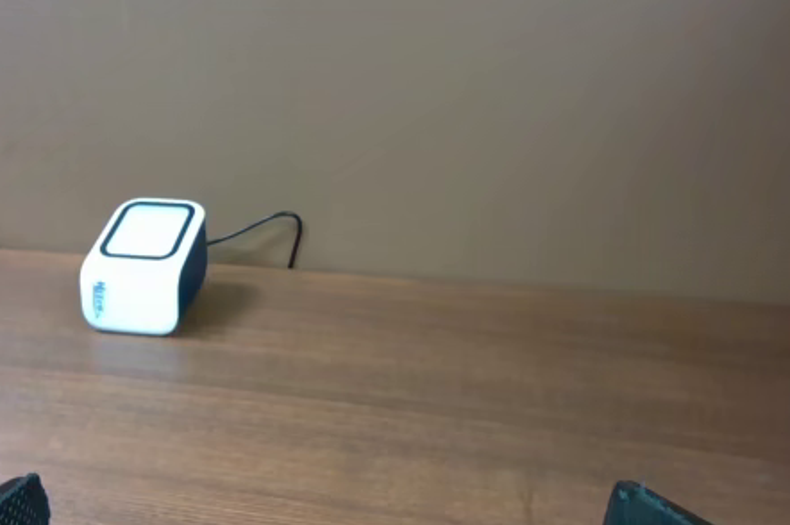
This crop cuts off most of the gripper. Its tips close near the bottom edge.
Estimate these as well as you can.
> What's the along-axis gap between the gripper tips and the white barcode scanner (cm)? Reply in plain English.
About 38.6 centimeters, forward only.
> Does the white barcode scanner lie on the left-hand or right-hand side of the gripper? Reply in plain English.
Should be left.
